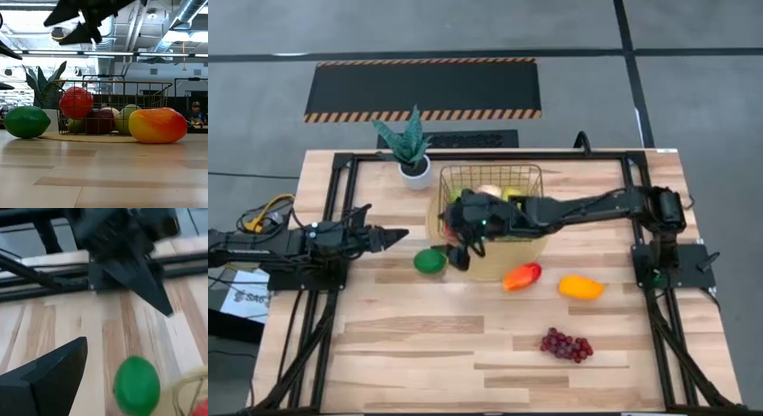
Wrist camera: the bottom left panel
Specify the displacement of the fingertips to the lime at <137, 383>, resolved along the gripper's left-right, up-down and forward-back axes. Roughly is fine. Write numbers in words. Answer: five millimetres left, one hundred twenty-four millimetres down, one hundred eight millimetres forward
